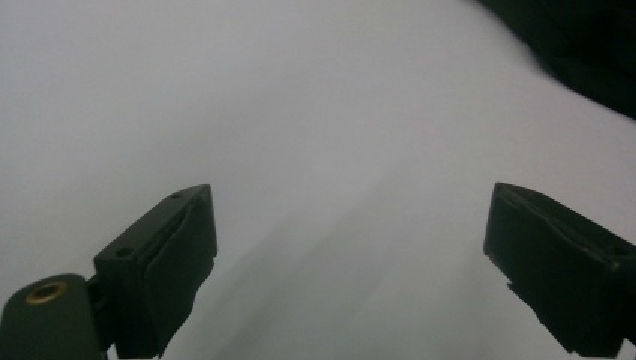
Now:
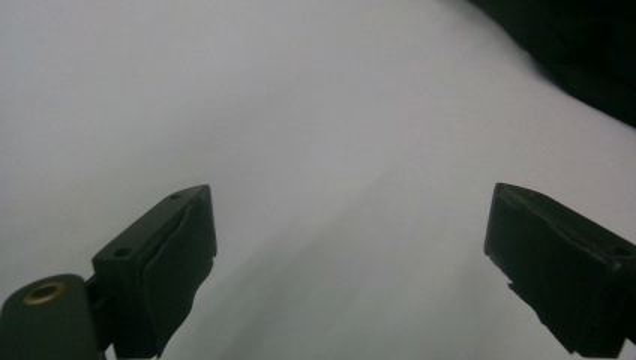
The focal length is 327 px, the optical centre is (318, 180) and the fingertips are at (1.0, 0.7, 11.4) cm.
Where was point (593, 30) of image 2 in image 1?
[595, 21]
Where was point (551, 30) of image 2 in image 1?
[551, 22]
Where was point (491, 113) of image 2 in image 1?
[489, 110]
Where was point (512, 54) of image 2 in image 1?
[510, 48]
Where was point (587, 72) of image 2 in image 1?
[589, 66]
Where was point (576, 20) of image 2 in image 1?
[577, 11]
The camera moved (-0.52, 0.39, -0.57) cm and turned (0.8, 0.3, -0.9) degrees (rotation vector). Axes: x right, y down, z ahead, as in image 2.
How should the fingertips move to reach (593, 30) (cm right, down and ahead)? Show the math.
Same point in image 1: (595, 21)
Lens distortion: small
Without the rotation = (595, 21) rotated by (-0.8, -0.3, 0.9) degrees = (593, 32)
Disparity in y = 32 - 30 = 2 px, too small to triangulate
Depth: about 19.8 cm
Right of the camera: about 16.8 cm
Down from the camera: about -9.2 cm
Offset = (right, down, depth) - fingertips = (16.8, -9.2, 19.8) - (1.0, 0.7, 11.4) = (15.8, -9.9, 8.4) cm
Between the fingers? no
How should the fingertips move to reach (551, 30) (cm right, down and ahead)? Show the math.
Same point in image 1: (551, 22)
Lens distortion: small
Without the rotation = (551, 22) rotated by (-0.8, -0.3, 0.9) degrees = (549, 32)
Disparity in x = 549 - 551 = -2 px, too small to triangulate
Depth: about 21.2 cm
Right of the camera: about 15.3 cm
Down from the camera: about -9.8 cm
Offset = (right, down, depth) - fingertips = (15.3, -9.8, 21.2) - (1.0, 0.7, 11.4) = (14.3, -10.5, 9.8) cm
Between the fingers? no
